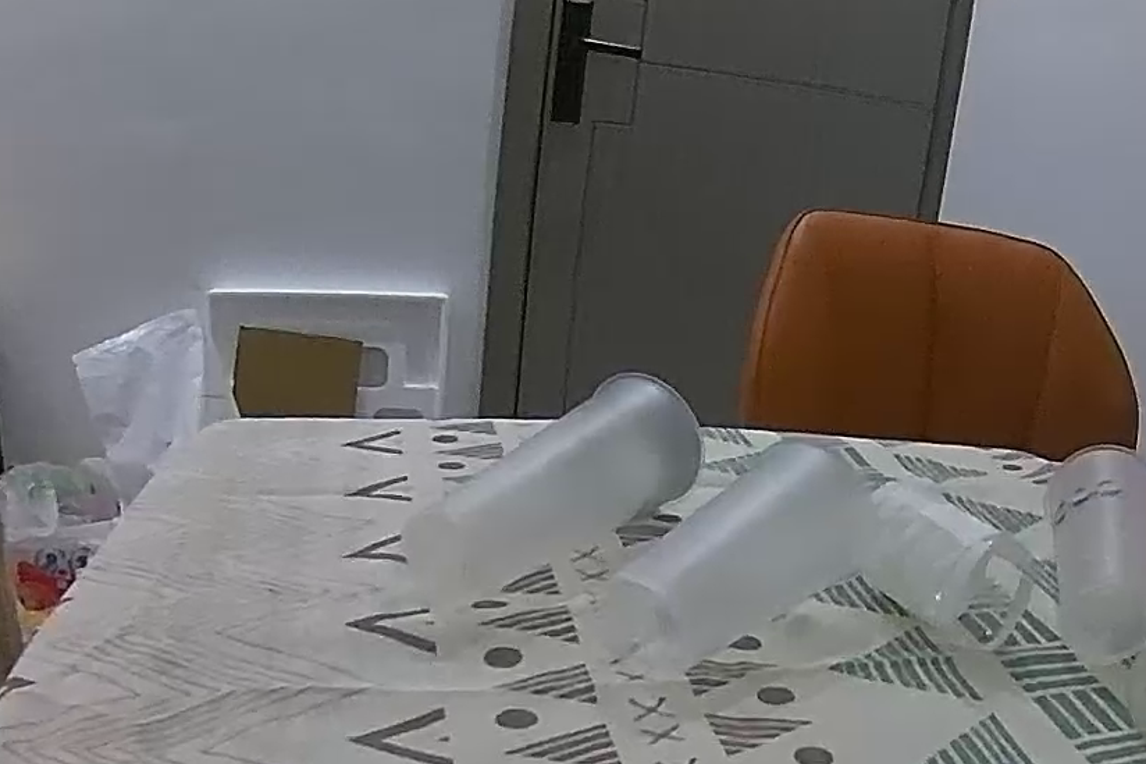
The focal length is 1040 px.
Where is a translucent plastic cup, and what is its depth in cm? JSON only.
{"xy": [785, 530], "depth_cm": 51.6}
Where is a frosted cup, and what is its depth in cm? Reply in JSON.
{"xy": [623, 455], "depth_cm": 57.6}
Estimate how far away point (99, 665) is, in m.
0.426
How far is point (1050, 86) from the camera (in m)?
1.582
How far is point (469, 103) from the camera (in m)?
1.733
